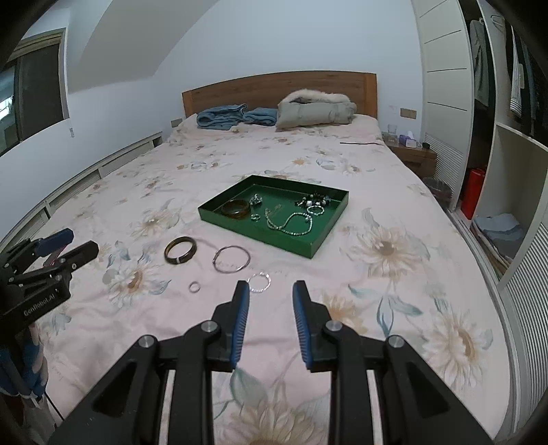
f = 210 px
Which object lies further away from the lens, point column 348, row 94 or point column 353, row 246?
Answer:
Point column 348, row 94, by depth.
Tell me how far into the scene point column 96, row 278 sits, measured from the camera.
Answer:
Roughly 34.8 cm.
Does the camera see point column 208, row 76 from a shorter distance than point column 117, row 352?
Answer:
No
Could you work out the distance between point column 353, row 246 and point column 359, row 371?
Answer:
33.6 cm
